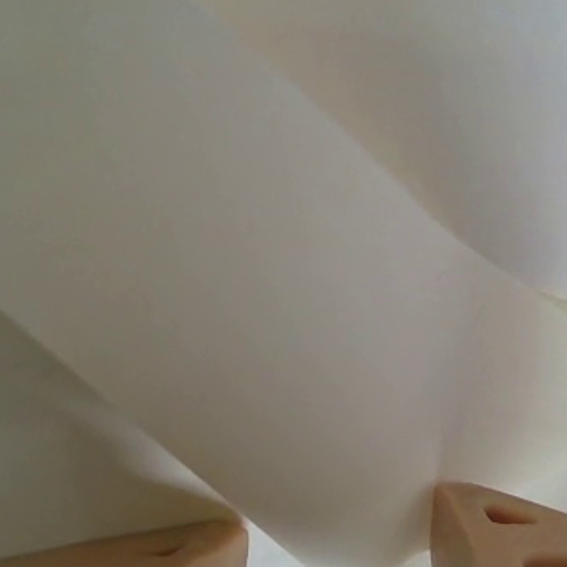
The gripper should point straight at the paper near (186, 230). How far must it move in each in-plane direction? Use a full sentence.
Centering the claw on the paper near (186, 230) means moving it 0.014 meters to the left and 0.045 meters up.
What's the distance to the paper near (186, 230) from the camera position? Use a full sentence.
The photo places the paper near (186, 230) at a depth of 0.071 meters.
